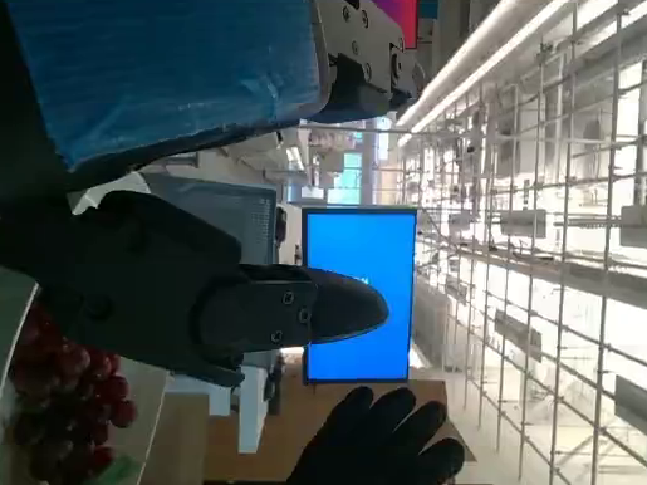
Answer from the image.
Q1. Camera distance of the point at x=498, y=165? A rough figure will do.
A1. roughly 445 centimetres

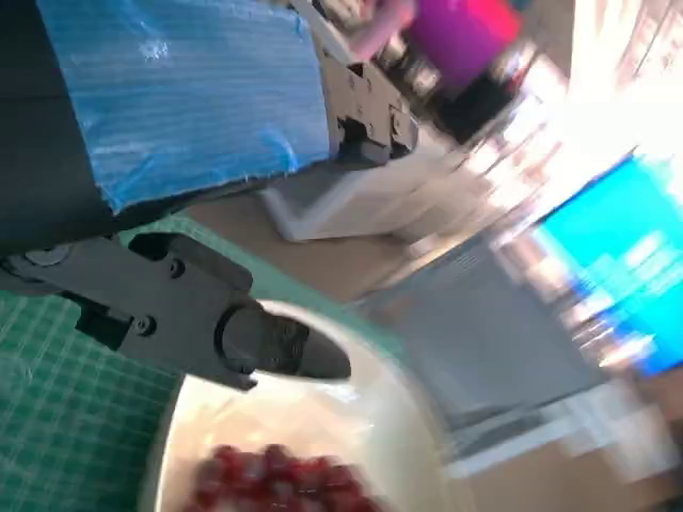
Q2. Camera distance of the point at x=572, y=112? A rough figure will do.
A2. roughly 407 centimetres

